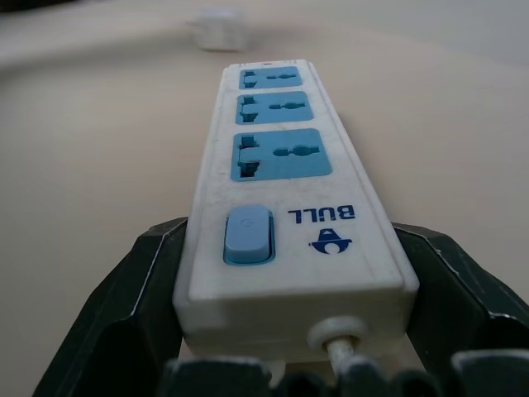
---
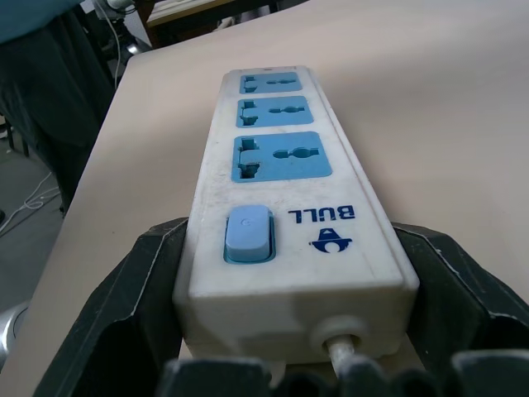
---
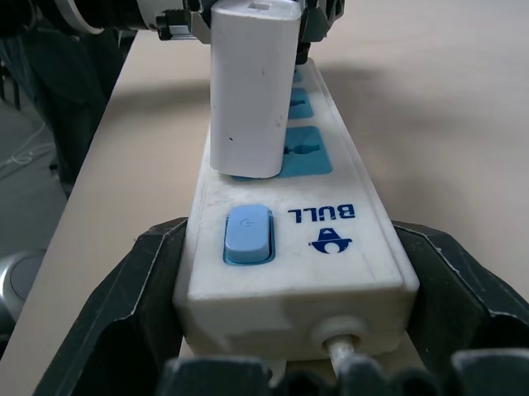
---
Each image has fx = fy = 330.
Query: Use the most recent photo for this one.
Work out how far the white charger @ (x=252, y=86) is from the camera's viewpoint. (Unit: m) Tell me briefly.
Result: Its depth is about 0.086 m.
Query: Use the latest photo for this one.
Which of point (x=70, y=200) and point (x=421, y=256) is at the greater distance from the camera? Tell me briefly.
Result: Point (x=70, y=200) is farther.
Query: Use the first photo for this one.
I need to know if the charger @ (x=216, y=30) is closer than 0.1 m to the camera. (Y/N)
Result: N
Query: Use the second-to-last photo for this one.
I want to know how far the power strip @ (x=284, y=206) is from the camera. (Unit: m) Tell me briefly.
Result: Close to 0.090 m.
